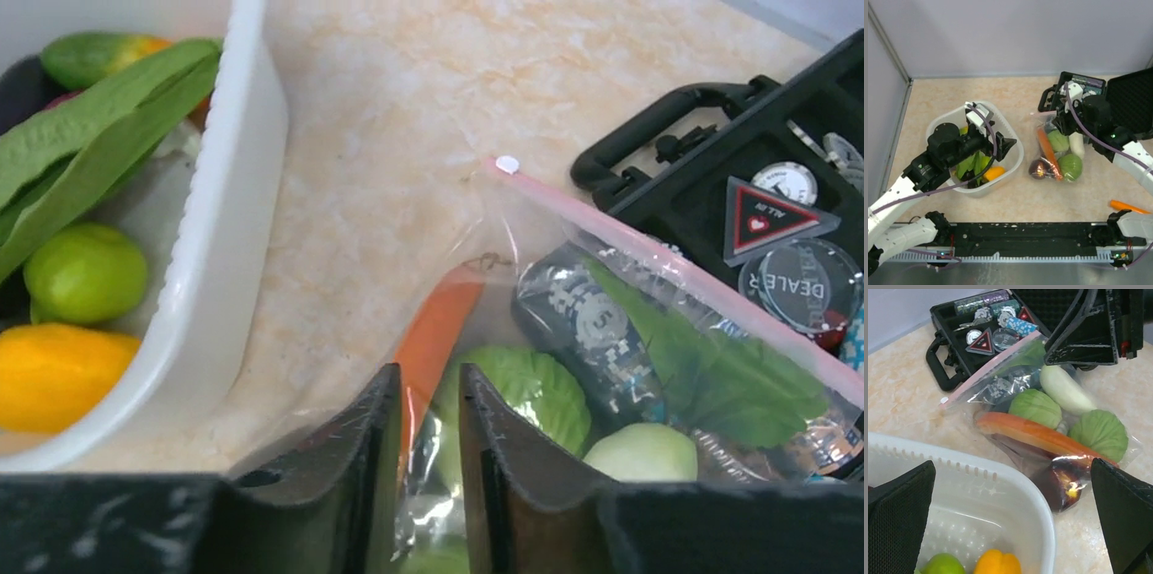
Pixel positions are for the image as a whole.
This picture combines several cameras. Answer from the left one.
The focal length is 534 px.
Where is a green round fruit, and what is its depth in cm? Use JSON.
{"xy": [85, 272], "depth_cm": 33.7}
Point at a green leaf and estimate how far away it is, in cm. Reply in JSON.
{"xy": [712, 367], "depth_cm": 28.5}
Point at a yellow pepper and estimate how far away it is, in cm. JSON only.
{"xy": [50, 367], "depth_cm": 31.4}
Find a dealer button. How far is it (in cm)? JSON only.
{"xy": [813, 285], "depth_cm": 31.5}
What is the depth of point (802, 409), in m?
0.279
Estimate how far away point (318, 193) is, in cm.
41.4
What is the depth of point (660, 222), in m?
0.343
